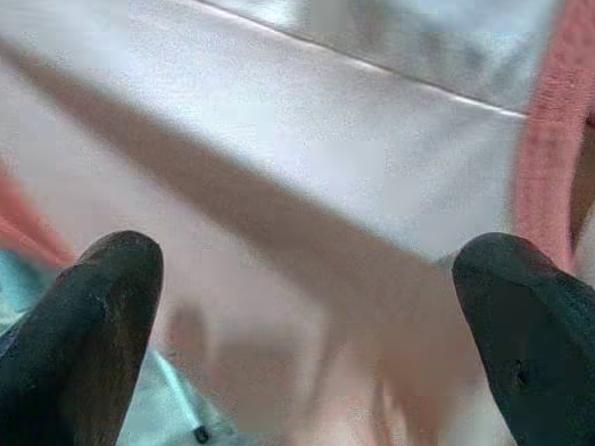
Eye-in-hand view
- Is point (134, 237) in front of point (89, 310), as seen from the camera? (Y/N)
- N
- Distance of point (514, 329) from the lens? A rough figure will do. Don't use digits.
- three inches
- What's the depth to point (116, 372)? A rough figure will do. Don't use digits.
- three inches
